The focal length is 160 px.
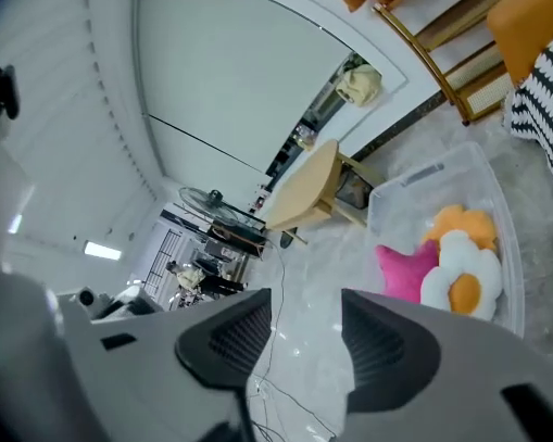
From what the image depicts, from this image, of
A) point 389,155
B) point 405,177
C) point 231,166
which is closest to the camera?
point 405,177

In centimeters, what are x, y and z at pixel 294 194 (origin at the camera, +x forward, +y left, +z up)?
(103.1, -11.6, 16.7)

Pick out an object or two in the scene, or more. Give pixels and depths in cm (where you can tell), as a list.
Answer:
- bin (423, 177): 42.5 cm
- pink star (403, 268)
- flower (463, 282)

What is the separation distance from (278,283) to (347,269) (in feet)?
3.328

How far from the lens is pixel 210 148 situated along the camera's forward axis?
195.1 cm

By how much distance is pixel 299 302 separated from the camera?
4.217 ft

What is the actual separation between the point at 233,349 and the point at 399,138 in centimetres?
135.4

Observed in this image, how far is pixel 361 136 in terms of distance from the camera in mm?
1035

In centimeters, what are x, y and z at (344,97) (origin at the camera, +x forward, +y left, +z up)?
(86.0, -43.1, 83.3)

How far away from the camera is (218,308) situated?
7.4cm

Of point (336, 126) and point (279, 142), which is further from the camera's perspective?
point (279, 142)

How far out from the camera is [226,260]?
3.683 m

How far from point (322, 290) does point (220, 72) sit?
76.22 inches

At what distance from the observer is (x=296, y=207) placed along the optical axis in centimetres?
92.4

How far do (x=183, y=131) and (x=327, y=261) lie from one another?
2236mm

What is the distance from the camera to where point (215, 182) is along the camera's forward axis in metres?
2.625

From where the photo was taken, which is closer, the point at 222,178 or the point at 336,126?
the point at 336,126

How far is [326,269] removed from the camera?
1.145m
